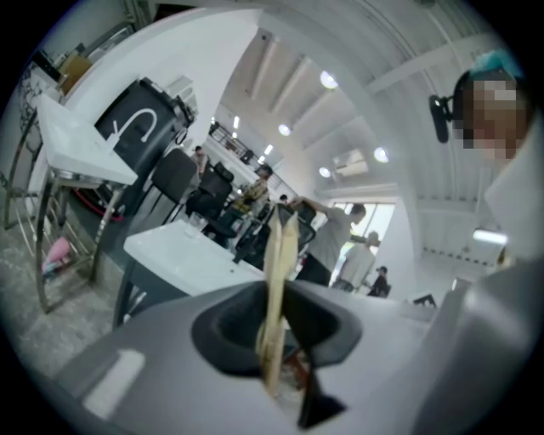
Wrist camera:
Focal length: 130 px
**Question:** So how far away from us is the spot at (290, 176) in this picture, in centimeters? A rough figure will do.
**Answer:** 613 centimeters

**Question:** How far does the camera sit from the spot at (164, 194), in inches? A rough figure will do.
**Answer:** 38 inches

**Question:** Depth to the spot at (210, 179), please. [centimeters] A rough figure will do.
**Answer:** 139 centimeters

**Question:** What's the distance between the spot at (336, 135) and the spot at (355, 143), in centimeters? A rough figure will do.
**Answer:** 88 centimeters

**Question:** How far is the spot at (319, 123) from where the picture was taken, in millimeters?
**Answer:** 4621 millimeters

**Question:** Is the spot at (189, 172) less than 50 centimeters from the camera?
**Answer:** No

